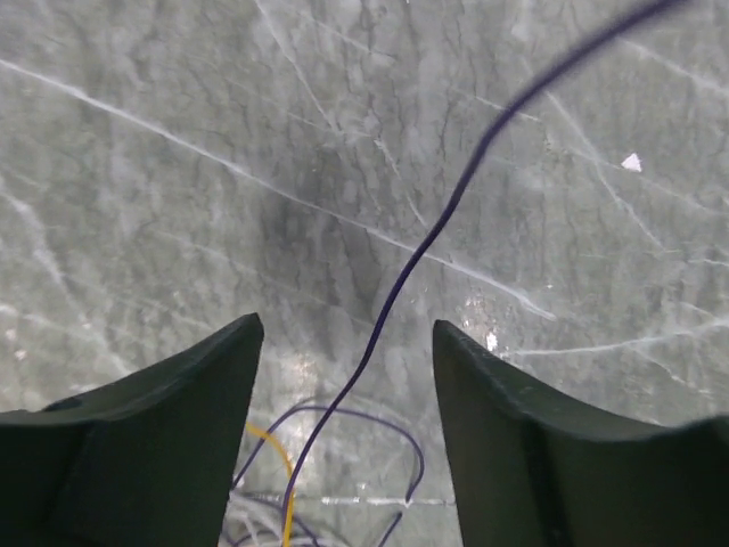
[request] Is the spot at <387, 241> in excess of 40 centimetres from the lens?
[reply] nope
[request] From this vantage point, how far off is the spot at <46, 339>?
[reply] 21.2 centimetres
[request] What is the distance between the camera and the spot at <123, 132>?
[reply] 20.3 centimetres
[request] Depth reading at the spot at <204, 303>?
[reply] 21.2 centimetres
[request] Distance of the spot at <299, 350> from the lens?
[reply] 21.5 centimetres
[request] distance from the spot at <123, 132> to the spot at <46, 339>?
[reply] 10.5 centimetres
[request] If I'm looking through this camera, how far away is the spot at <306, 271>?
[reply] 21.1 centimetres
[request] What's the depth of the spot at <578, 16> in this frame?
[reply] 20.1 centimetres
